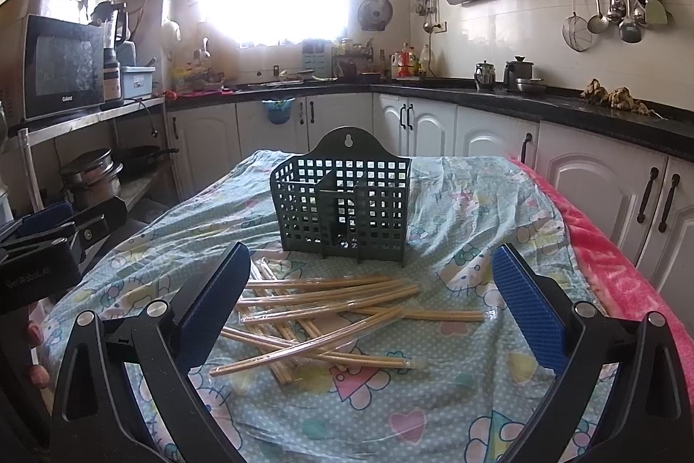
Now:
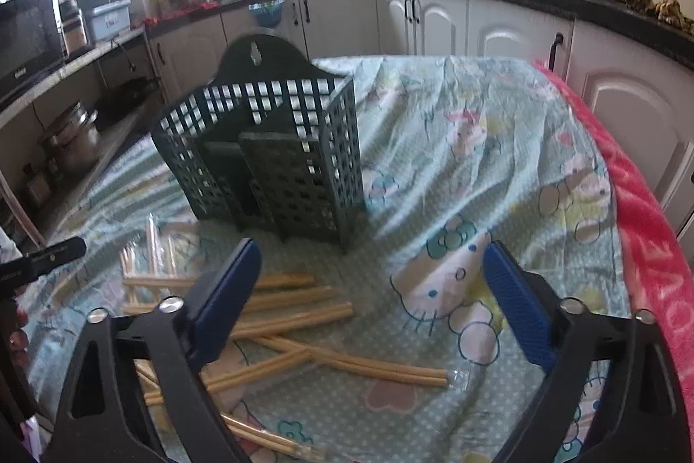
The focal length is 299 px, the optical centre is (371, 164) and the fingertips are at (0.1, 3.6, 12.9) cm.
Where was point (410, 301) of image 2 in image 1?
[450, 284]
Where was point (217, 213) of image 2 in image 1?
[307, 244]
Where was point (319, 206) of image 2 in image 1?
[393, 233]
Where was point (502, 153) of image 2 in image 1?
[490, 214]
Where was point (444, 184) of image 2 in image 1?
[457, 231]
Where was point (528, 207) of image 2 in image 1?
[510, 237]
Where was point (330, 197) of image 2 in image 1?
[402, 225]
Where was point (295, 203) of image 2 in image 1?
[377, 232]
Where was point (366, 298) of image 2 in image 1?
[424, 284]
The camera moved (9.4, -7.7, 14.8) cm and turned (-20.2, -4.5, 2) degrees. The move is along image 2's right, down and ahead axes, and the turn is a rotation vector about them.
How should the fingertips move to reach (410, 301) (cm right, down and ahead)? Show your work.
In image 1: (450, 284)
Lens distortion: small
Without the rotation = (450, 284) rotated by (20.2, 4.5, -2) degrees = (471, 171)
Disparity in y = 171 − 301 = -130 px
Pixels from centre = 171 − 164 = 7 px
Depth = (focal length × move down − pixels from centre × move ahead) ÷ disparity = (299 × (-7.7) − 7 × 14.8) ÷ (-130) = (-2302.3 − 103.6) ÷ (-130) = -2405.9 ÷ (-130) = 18.5 cm
Right of the camera ≈ 2.6 cm
Down from the camera ≈ 9.3 cm
Offset = (right, down, depth) − fingertips = (2.6, 9.3, 18.5) − (0.1, 3.6, 12.9) = (2.5, 5.7, 5.6) cm
Is that point where the fingertips would close? no
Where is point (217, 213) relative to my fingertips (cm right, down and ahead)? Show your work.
In image 1: (307, 244)
Lens distortion: too large to triangulate
Depth ≈ 26.3 cm
Right of the camera ≈ -15.2 cm
Down from the camera ≈ 4.8 cm
Offset = (right, down, depth) − fingertips = (-15.2, 4.8, 26.3) − (0.1, 3.6, 12.9) = (-15.3, 1.2, 13.4) cm
Is that point where the fingertips would close? no
